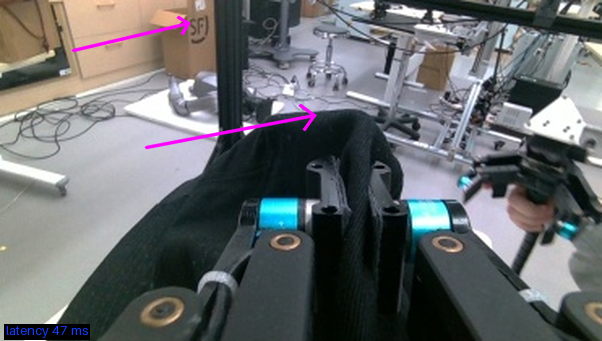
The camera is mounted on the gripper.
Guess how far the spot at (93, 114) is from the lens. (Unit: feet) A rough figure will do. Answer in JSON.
{"answer_ft": 8}

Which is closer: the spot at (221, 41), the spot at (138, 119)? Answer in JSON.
{"answer": "spot at (221, 41)"}

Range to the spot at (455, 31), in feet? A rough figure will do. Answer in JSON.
{"answer_ft": 6}

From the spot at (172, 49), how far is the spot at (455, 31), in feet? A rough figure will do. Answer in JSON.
{"answer_ft": 7}

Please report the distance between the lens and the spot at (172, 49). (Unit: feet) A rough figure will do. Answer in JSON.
{"answer_ft": 9}

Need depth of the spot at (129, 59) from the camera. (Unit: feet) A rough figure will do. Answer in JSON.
{"answer_ft": 9}

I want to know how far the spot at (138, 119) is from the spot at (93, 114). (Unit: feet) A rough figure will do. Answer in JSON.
{"answer_ft": 1}

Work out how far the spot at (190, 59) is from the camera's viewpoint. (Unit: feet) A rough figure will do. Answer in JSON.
{"answer_ft": 9}

